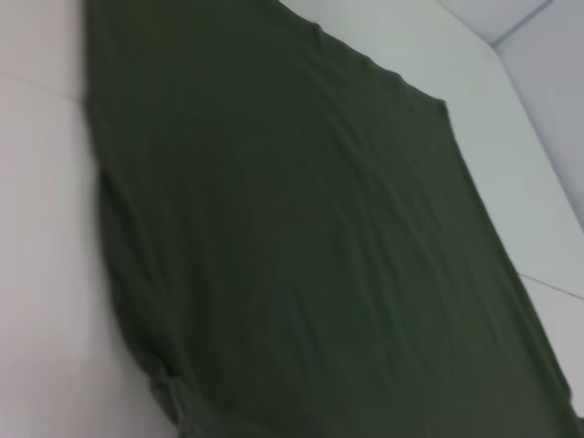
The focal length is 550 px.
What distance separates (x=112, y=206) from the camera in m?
0.314

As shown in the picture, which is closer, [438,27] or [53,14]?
[53,14]

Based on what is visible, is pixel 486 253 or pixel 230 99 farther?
pixel 486 253

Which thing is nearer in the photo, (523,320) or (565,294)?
(523,320)

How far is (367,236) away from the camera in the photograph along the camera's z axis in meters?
0.468

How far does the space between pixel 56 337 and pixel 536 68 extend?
1002 mm

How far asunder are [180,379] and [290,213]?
0.167m

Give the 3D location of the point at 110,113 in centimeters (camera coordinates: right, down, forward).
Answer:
(-10.9, -6.8, 34.8)

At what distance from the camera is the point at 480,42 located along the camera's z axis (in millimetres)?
1051

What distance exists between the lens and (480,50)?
3.360 ft

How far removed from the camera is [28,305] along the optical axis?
25.8 centimetres

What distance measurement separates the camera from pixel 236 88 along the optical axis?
1.472 ft

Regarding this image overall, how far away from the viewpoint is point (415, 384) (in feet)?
1.358

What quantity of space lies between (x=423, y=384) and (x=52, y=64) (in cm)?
33.8

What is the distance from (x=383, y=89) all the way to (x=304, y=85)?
5.87 inches

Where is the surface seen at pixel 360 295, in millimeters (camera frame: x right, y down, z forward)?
(57, 55, 423)

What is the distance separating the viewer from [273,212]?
402 millimetres

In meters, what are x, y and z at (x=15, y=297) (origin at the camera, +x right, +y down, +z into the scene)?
(-0.123, 0.034, 0.256)

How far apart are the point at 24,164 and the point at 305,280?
0.192 meters

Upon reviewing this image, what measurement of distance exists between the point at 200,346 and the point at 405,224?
0.277 m

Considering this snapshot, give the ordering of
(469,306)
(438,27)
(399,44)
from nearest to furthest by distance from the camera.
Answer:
(469,306)
(399,44)
(438,27)

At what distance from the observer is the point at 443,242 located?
55.4 centimetres

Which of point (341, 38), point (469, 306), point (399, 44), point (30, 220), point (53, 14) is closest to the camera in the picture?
point (30, 220)
